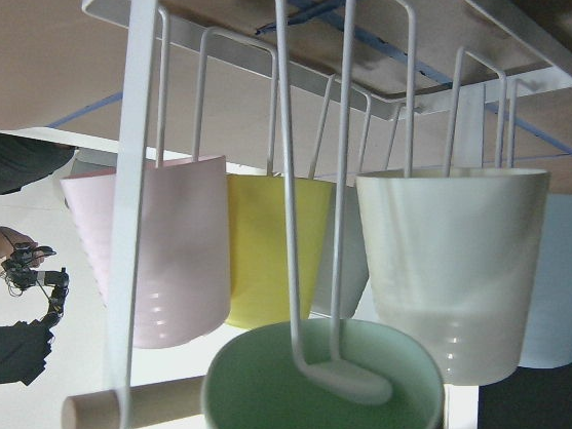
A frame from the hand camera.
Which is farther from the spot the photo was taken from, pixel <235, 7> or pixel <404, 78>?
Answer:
pixel <404, 78>
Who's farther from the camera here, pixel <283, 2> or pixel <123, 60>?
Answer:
pixel <123, 60>
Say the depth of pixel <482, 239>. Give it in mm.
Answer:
~172 millimeters
